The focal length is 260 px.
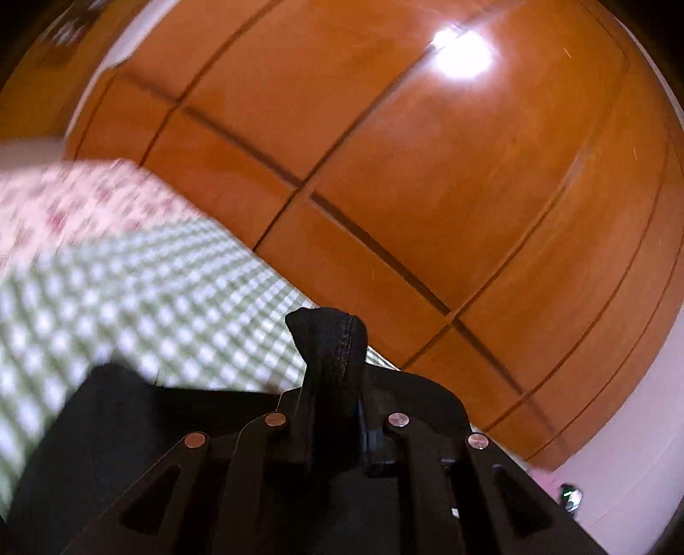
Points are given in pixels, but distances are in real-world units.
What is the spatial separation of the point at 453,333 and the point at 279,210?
42.6cm

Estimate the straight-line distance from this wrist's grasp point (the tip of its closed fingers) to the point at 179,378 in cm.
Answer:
14.8

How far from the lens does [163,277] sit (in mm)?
251

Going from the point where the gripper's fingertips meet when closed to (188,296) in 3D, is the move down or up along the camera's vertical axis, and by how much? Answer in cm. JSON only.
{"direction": "up", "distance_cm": 3.1}

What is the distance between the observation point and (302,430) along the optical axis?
0.235ft

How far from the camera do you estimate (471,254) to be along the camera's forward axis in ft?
1.468

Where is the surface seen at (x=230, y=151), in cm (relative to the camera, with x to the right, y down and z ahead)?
(-19.7, -26.1, 40.4)

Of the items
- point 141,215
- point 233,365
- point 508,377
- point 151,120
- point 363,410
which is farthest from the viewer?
point 508,377

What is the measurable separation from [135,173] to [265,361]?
421mm

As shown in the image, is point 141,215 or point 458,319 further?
point 458,319

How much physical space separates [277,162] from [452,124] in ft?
1.039

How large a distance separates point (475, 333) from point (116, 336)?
60.1 cm

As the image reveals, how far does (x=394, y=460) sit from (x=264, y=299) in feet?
1.091

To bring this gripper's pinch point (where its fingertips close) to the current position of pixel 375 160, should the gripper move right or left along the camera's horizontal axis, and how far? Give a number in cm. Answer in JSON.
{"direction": "right", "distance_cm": 6.3}

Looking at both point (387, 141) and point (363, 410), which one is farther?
point (387, 141)

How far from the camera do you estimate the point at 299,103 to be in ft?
1.194

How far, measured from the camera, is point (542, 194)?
1.252 feet

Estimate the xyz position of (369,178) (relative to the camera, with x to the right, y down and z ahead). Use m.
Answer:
(0.053, -0.194, 0.412)

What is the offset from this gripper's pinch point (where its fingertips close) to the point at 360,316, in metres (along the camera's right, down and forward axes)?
(0.044, 0.009, 0.382)

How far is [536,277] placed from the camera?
0.449 metres

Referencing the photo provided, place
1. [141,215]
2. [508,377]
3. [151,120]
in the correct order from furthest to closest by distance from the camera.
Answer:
[508,377], [151,120], [141,215]

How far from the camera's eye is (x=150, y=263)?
248 millimetres

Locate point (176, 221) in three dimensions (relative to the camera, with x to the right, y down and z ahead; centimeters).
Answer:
(-25.0, -11.1, 34.1)

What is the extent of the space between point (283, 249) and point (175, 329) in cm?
28.5

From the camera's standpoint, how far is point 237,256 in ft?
1.318

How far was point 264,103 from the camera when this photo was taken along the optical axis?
1.198ft
